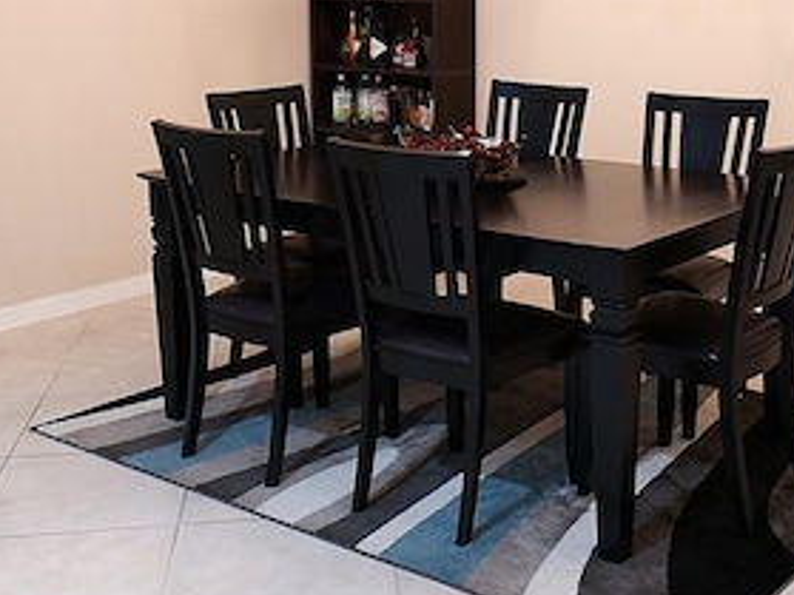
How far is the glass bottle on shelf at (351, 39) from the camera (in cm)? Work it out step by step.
Edge pixels: (357, 11), (348, 63)
Real size ≈ 25.0 cm
Apparent size = sqrt((357 - 348)^2 + (63 - 11)^2) = 53 px
Focal length ≈ 1200 px
Distance from the camera = focal length * real size / apparent size = 1200 * 25.0 / 53 = 566.0 cm
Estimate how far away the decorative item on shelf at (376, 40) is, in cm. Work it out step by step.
Edge pixels: (369, 10), (378, 64)
Real size ≈ 26.0 cm
Apparent size = sqrt((378 - 369)^2 + (64 - 10)^2) = 55 px
Distance from the camera = focal length * real size / apparent size = 1200 * 26.0 / 55 = 567.3 cm
